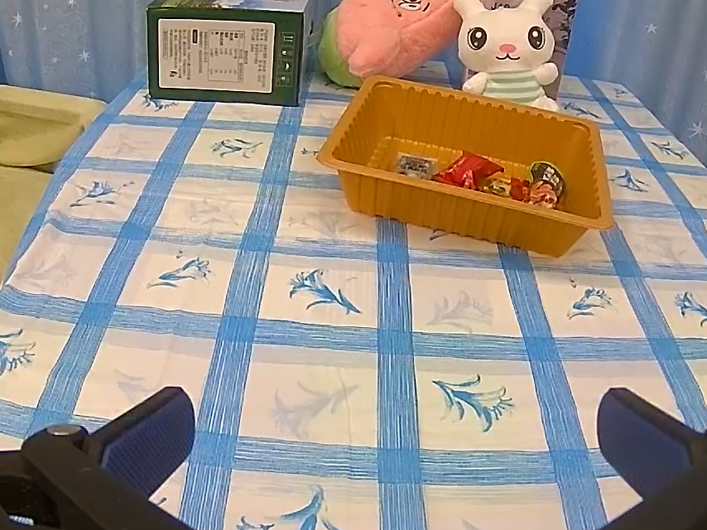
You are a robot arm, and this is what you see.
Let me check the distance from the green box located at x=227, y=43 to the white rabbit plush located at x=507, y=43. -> around 350 mm
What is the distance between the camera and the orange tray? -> around 580 mm
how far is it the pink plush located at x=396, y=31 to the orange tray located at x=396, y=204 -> around 334 mm
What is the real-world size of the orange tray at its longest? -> around 275 mm
